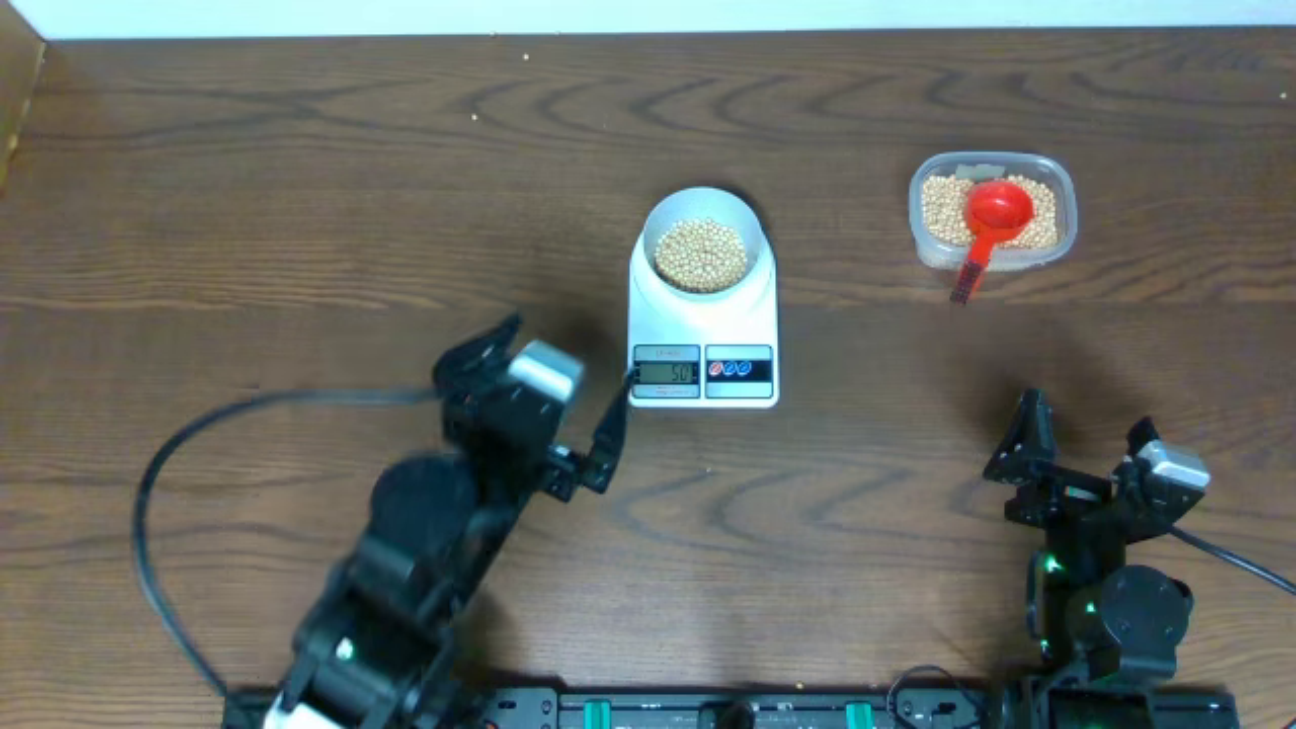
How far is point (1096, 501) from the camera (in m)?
0.679
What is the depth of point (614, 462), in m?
0.624
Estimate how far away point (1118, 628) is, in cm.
58.2
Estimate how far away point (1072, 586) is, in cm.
67.8
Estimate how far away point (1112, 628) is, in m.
0.582
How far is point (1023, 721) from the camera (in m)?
0.656
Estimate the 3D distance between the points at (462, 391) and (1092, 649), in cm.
45.4
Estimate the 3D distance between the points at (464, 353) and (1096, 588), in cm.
44.2
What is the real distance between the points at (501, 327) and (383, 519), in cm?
19.4
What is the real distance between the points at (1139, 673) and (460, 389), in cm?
46.4
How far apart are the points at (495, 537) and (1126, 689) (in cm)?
44.2
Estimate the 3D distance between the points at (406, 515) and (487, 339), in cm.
17.2
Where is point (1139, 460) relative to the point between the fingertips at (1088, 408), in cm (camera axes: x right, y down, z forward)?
4.2, 4.3, 0.2
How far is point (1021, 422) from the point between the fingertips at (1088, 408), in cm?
6.0
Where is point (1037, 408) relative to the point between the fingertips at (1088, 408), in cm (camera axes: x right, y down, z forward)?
-5.3, -0.1, -2.9
